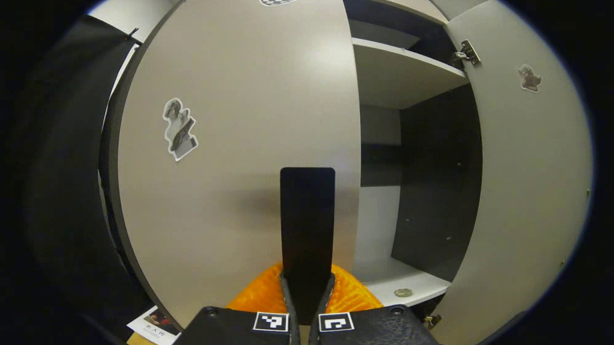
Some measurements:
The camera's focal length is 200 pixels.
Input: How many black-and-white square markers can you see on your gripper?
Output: Two markers.
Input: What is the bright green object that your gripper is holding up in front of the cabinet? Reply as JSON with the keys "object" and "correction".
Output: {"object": "a flat rectangular object", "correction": "It is black, not bright green."}
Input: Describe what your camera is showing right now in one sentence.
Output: My gripper, with orange fingers, is holding a flat black rectangular object in front of a pale cabinet whose right-hand door is open, showing mostly empty shelves.
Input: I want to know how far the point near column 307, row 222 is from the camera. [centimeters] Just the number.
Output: 11.0
